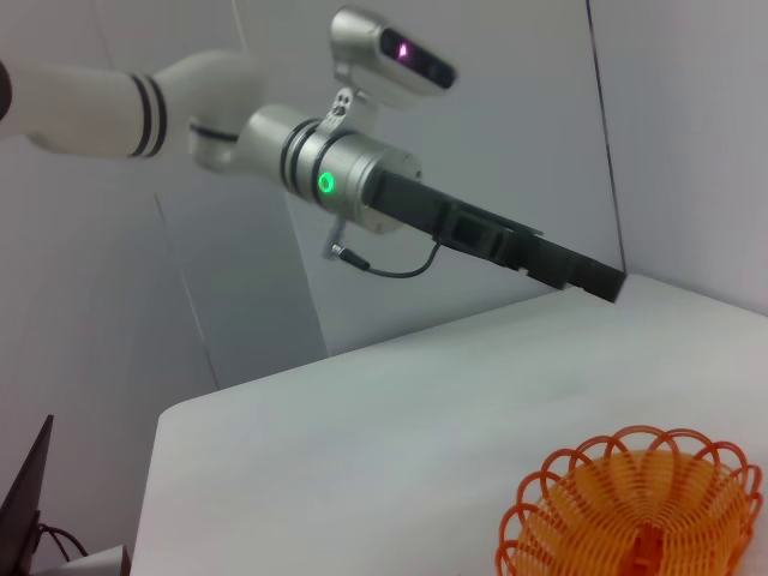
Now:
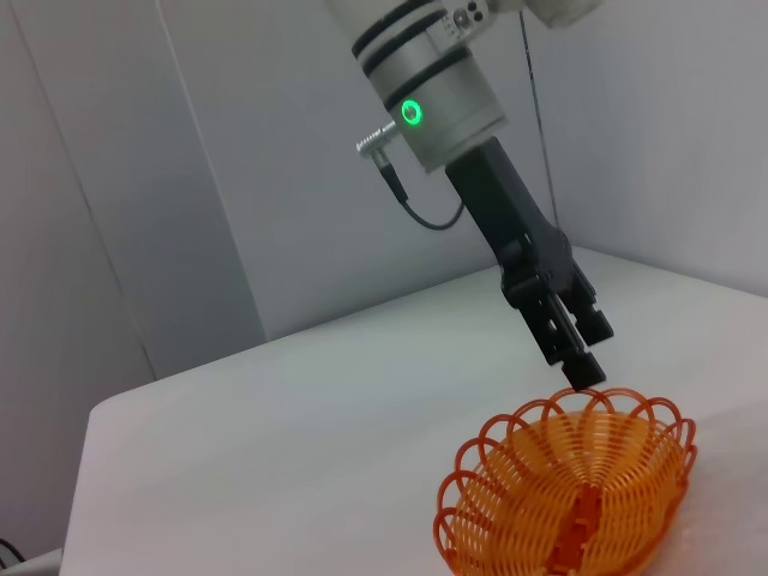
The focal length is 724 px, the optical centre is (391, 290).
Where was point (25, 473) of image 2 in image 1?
[93, 471]
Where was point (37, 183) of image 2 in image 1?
[118, 195]
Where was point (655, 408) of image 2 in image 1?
[721, 452]
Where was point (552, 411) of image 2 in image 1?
[616, 448]
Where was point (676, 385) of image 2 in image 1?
[741, 425]
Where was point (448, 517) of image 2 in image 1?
[509, 550]
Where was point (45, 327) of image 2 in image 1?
[118, 332]
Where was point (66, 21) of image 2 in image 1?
[151, 42]
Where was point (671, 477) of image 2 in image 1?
[735, 523]
